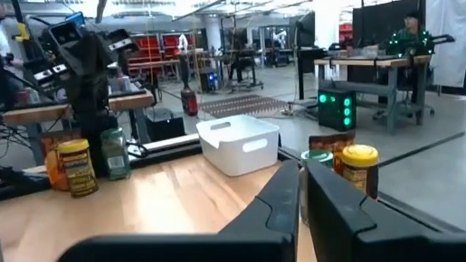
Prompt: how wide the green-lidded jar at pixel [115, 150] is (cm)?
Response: 4.4 centimetres

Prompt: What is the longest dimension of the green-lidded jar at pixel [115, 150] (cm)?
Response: 10.2 centimetres

